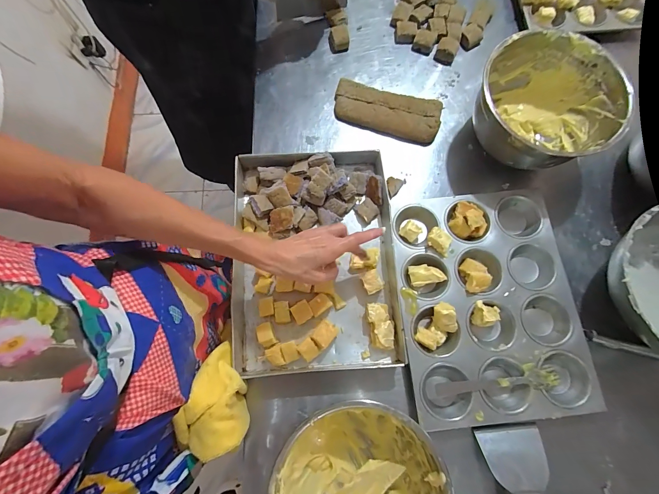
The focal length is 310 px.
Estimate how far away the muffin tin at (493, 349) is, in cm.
46.2
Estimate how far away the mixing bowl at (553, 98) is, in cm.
49.1
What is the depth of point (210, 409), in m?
0.349
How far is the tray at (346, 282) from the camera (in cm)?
48.0
